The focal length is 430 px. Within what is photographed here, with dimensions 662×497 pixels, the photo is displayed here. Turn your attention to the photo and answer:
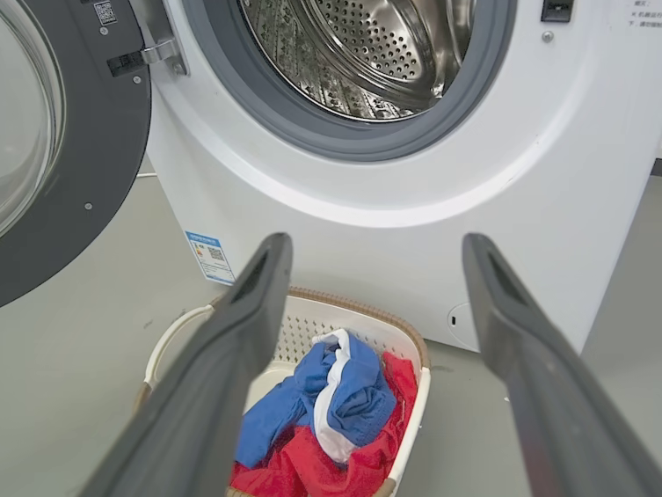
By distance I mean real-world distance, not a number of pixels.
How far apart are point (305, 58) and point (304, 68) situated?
2.5 cm

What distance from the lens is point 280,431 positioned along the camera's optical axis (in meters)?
0.51

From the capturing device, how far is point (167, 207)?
1057 mm

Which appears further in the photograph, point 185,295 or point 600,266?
point 185,295

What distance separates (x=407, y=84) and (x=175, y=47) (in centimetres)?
44.3

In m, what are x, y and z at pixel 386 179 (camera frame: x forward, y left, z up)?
(0.493, -0.063, 0.079)

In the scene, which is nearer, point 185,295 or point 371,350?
point 371,350

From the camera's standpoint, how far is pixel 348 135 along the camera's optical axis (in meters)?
0.49

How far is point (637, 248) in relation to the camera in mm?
744

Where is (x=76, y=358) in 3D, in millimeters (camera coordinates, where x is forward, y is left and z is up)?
(755, 417, -180)

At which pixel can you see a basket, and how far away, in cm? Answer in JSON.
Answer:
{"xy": [354, 307], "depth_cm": 55.0}

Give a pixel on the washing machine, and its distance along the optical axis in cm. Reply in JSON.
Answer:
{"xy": [372, 191], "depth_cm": 51.2}

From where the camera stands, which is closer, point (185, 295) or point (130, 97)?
point (130, 97)

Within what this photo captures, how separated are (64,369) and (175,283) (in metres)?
0.22

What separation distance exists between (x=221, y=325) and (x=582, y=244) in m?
0.43

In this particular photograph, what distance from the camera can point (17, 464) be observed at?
632 millimetres

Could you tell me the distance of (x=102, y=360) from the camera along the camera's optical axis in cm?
74.6

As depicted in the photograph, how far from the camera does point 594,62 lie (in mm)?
310

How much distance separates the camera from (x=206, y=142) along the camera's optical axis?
56.3 centimetres
